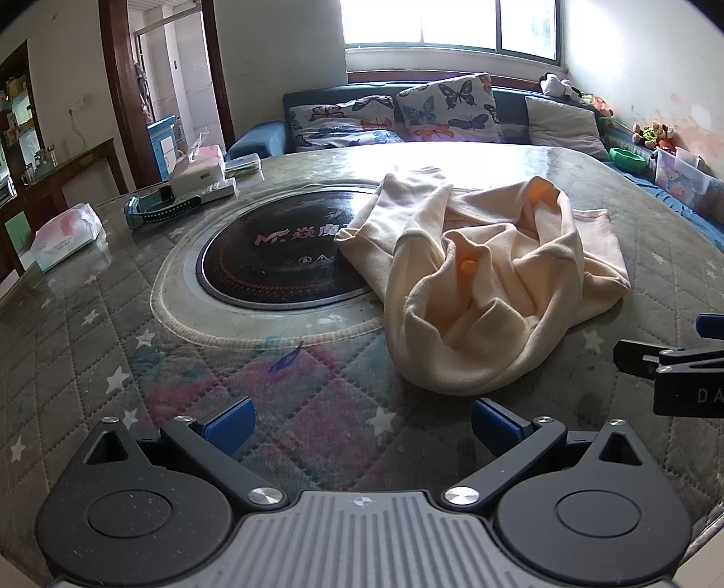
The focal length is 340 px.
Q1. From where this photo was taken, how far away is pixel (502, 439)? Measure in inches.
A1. Roughly 4.2 in.

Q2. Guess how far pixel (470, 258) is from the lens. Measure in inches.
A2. Roughly 7.9 in.

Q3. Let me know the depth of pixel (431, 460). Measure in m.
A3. Roughly 0.151 m.

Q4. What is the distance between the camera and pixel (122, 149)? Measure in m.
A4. Roughly 1.712 m.

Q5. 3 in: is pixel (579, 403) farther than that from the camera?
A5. Yes.

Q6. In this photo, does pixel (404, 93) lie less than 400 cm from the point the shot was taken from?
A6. Yes.

